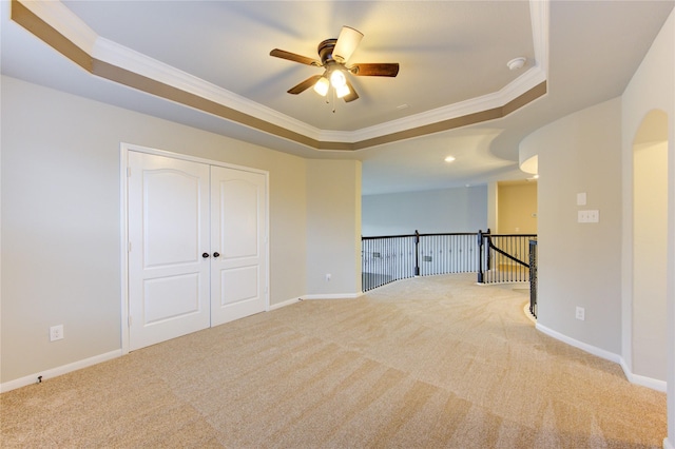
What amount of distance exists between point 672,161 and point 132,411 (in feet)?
12.7

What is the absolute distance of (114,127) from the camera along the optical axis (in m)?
2.83

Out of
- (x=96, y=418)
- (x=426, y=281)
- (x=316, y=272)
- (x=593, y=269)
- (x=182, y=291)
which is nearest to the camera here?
(x=96, y=418)

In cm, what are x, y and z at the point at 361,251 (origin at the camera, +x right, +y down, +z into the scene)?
(46, 52, 533)

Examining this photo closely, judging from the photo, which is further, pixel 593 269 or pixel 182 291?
pixel 182 291

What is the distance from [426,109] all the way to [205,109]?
2679mm

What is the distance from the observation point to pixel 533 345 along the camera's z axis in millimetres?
3039

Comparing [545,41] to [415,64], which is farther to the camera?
[415,64]

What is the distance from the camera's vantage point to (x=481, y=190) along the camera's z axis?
9172mm

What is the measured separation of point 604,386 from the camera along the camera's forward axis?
2262 mm

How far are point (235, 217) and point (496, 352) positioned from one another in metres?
3.60

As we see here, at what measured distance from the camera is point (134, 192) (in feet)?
9.73

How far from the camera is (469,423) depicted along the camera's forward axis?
6.08 ft

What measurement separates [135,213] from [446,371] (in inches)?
139

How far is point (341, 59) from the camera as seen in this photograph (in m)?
2.18

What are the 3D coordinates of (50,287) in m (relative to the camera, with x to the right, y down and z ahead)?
(-2.57, 0.56, 2.46)

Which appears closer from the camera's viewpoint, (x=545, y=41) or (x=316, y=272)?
(x=545, y=41)

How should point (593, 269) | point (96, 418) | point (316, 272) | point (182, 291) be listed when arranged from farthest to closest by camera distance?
1. point (316, 272)
2. point (182, 291)
3. point (593, 269)
4. point (96, 418)

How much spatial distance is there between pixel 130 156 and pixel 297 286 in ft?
9.93

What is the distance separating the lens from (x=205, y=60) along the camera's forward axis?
8.34 feet

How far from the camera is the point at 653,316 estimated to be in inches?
89.3

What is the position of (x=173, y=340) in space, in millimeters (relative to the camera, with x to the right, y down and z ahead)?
(-1915, 1361, 3211)

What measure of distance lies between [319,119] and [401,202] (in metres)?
7.70
